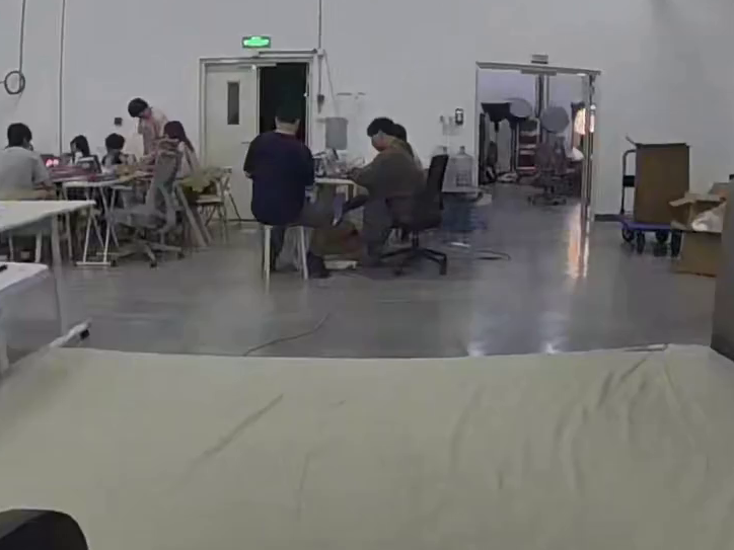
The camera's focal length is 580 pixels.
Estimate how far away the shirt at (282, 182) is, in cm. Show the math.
Physical span ≈ 69.0 cm
Edges: (273, 131), (289, 223)
Span in the image = √((289 − 273)² + (223 − 131)²) = 93 px
Depth = focal length × physical span ÷ span in the image = 580 × 69.0 ÷ 93 = 430.3 cm
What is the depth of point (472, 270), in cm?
485.9
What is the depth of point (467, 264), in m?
5.022
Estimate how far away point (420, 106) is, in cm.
707.4
